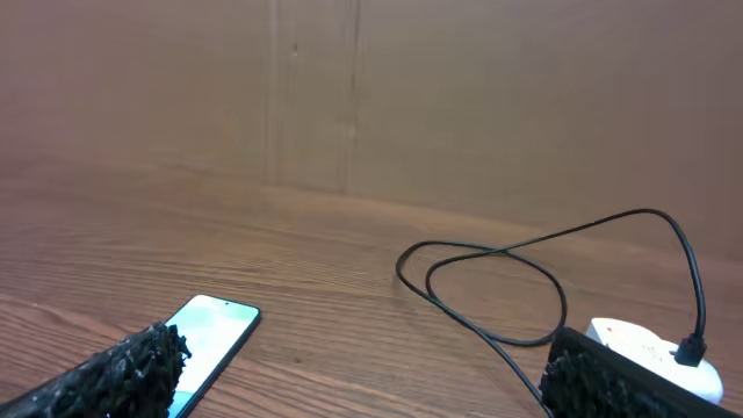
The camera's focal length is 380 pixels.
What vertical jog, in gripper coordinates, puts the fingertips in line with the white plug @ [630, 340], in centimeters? down: 18.2 cm
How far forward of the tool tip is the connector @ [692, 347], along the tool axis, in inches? 5.3 in
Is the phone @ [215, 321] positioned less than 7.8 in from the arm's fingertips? no
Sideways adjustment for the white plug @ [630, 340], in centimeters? right: 23.9 cm
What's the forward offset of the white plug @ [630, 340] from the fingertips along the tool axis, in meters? 0.190 m
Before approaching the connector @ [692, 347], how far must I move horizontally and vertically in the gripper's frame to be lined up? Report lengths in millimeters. right: 234 mm, down: 134 mm
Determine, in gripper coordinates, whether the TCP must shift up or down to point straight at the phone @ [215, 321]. down
